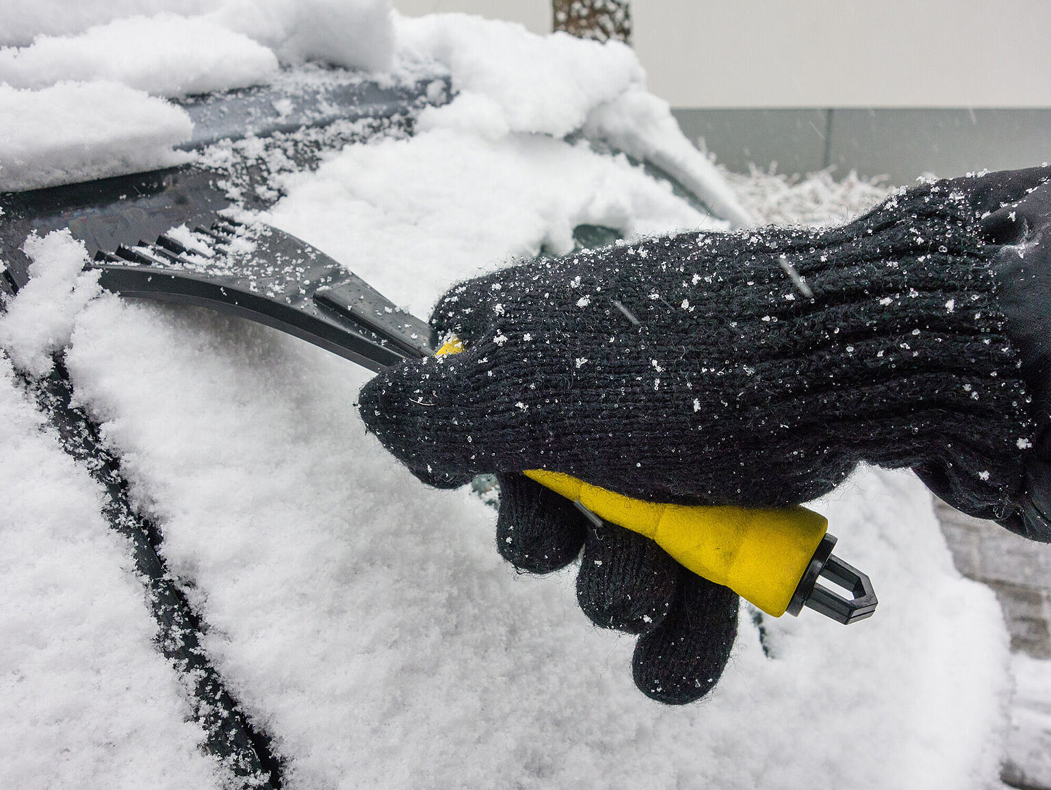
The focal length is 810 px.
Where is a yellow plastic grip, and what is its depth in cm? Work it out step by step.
Location: (709, 533)
Edge pixels: (435, 354), (804, 571)
Size in pixels = sqrt((804 - 435)**2 + (571 - 354)**2) = 428 px
Real size ~ 13.4 cm
Distance = focal length * real size / size in pixels = 810 * 13.4 / 428 = 25.4 cm
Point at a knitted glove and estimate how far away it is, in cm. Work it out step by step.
Location: (718, 394)
Edge pixels: (408, 463), (1002, 331)
Size in pixels = sqrt((1002 - 408)**2 + (463 - 331)**2) = 608 px
Real size ~ 18.4 cm
Distance = focal length * real size / size in pixels = 810 * 18.4 / 608 = 24.5 cm
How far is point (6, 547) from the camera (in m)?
0.258
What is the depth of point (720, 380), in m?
0.234
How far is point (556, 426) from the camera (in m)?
0.256
